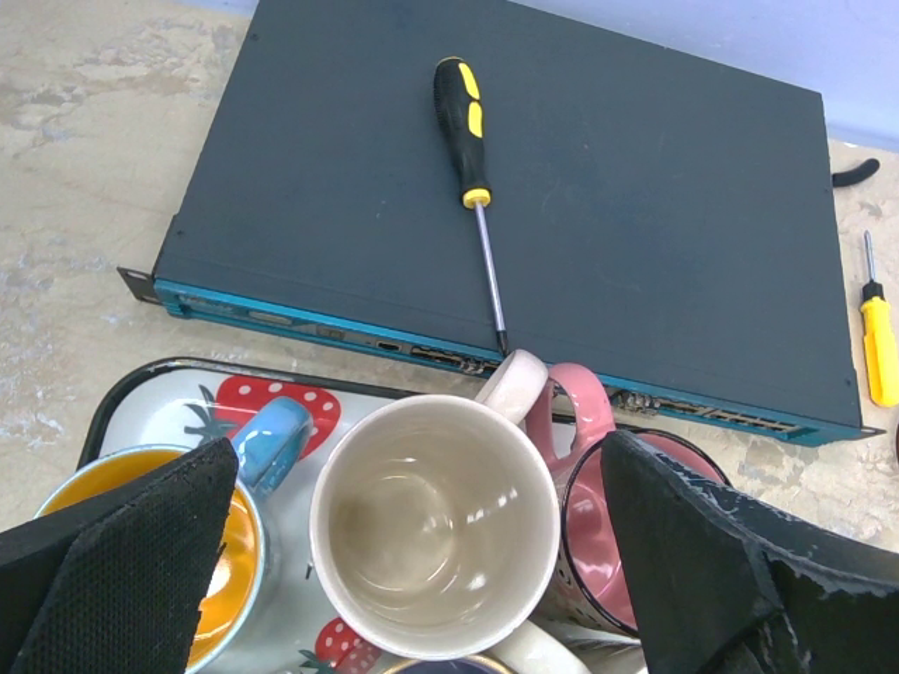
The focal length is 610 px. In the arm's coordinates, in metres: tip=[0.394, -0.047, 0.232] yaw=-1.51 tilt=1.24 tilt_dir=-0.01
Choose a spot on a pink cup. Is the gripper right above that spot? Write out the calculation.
Pink cup: pixel (587, 600)
Spot straight below the gripper: (365, 531)
Error right in the picture ≈ 0.079 m
Error up in the picture ≈ -0.035 m
Picture right, in the arm's axes = (cos(yaw), sin(yaw)) = (cos(-1.51), sin(-1.51)) = (0.061, -0.998)
Picture up, in the arm's axes = (-sin(yaw), cos(yaw)) = (0.998, 0.061)
Move = error right × picture right + error up × picture up = 0.079 × (0.061, -0.998) + (-0.035) × (0.998, 0.061) = (-0.030, -0.081) m
Target = tip + move = (0.394, -0.047) + (-0.030, -0.081) = (0.364, -0.128) m
Distance to move = √((-0.030)² + (-0.081)²) = 0.086 m
Lined up (within 0.02 m)? 0.086 ≥ 0.02, so no
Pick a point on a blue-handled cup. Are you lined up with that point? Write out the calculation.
Blue-handled cup: pixel (268, 443)
Spot straight below the gripper: (365, 531)
Error right in the picture ≈ -0.048 m
Error up in the picture ≈ 0.026 m
Picture right, in the arm's axes = (cos(yaw), sin(yaw)) = (cos(-1.51), sin(-1.51)) = (0.061, -0.998)
Picture up, in the arm's axes = (-sin(yaw), cos(yaw)) = (0.998, 0.061)
Move = error right × picture right + error up × picture up = -0.048 × (0.061, -0.998) + 0.026 × (0.998, 0.061) = (0.023, 0.049) m
Target = tip + move = (0.394, -0.047) + (0.023, 0.049) = (0.417, 0.002) m
Distance to move = √(0.023² + 0.049²) = 0.054 m
Lined up (within 0.02 m)? 0.054 ≥ 0.02, so no
